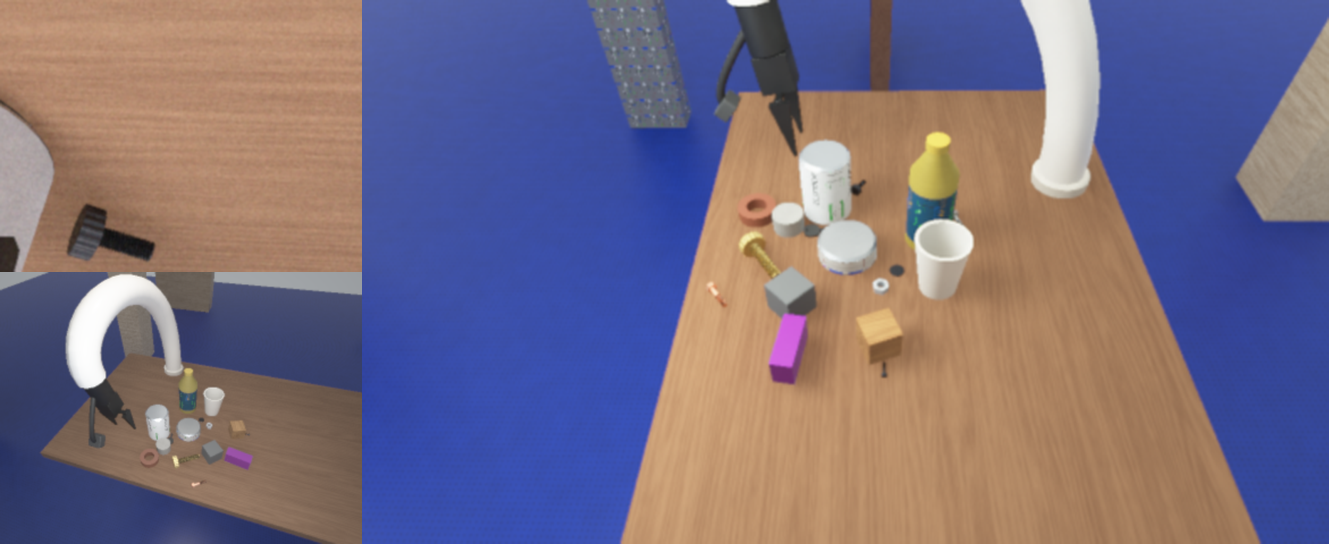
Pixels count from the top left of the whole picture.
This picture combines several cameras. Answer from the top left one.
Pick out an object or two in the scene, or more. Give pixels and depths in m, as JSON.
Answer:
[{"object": "bolt", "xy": [97, 235], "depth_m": 0.215}]

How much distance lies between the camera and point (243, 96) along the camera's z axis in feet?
0.536

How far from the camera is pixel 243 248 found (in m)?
0.238

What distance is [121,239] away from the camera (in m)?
0.223

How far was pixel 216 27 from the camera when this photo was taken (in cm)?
14.4

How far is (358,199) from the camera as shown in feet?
0.646

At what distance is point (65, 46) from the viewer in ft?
0.520
